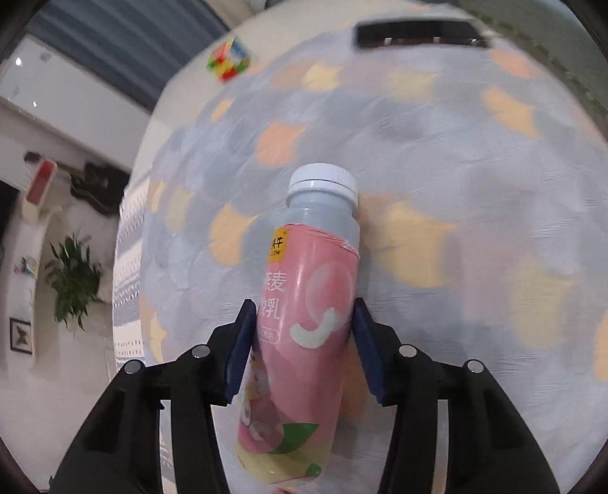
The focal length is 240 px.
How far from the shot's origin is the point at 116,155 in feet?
4.09

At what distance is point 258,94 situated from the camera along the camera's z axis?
241mm

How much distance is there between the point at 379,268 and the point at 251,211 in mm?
116

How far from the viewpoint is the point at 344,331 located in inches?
3.95

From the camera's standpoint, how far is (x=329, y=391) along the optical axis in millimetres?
90

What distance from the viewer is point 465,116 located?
13.3 cm

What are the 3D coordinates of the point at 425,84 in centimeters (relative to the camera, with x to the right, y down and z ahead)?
(10.6, -14.2, 15.3)

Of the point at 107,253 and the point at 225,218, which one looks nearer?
the point at 225,218

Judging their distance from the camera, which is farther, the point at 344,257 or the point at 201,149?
the point at 201,149

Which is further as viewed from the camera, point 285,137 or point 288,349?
point 285,137

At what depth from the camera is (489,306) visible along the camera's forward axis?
0.10 metres

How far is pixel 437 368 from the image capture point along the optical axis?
6.5cm

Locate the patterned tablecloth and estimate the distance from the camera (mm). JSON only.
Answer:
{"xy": [441, 151], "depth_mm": 138}

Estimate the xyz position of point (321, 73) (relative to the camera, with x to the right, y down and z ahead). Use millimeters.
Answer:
(19, -187, 207)

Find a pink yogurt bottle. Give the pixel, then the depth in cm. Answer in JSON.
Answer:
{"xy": [301, 329], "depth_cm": 9.2}

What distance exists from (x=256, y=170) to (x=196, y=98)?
1.059 feet

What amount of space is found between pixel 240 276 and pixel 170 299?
10.2cm

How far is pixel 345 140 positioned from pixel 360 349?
152 mm

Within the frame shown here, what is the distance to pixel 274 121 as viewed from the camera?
0.21m
